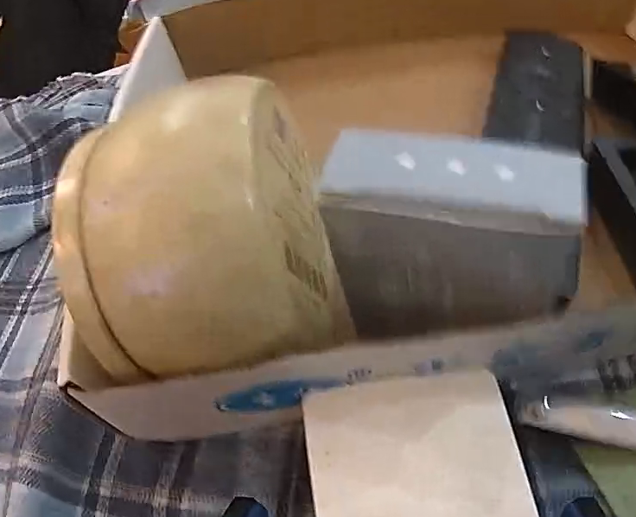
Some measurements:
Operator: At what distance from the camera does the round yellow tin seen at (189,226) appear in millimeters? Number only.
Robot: 95
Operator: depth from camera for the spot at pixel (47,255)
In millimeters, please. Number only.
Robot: 202
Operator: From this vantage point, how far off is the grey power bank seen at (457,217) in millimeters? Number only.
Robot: 88
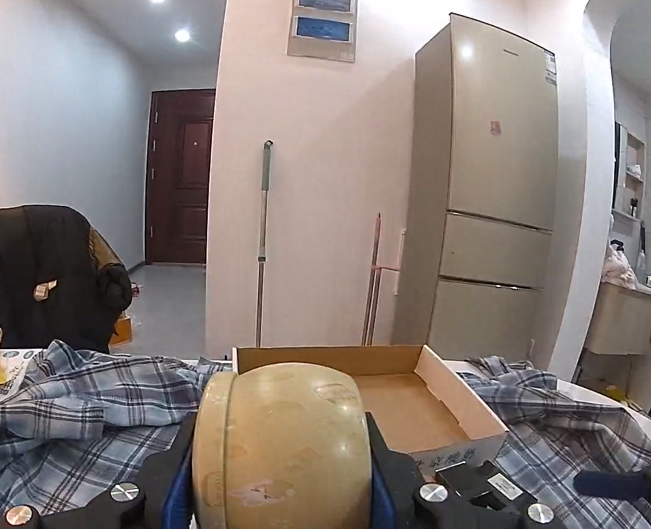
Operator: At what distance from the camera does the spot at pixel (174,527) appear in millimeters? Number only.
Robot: 61
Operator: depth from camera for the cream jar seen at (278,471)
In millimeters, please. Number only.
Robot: 76
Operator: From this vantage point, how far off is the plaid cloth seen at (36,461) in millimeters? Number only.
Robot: 207
